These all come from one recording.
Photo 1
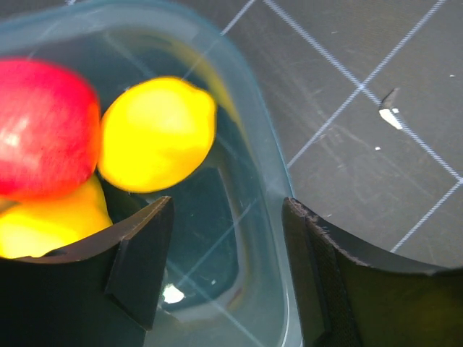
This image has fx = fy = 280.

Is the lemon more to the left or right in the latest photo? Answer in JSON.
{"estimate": "left"}
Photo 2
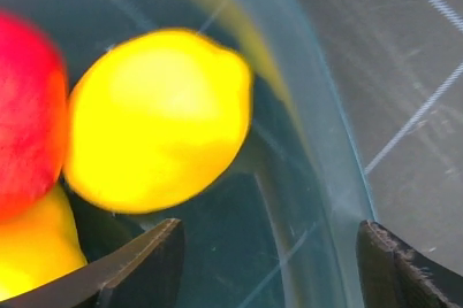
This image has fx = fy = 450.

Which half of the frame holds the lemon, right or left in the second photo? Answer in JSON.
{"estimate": "left"}
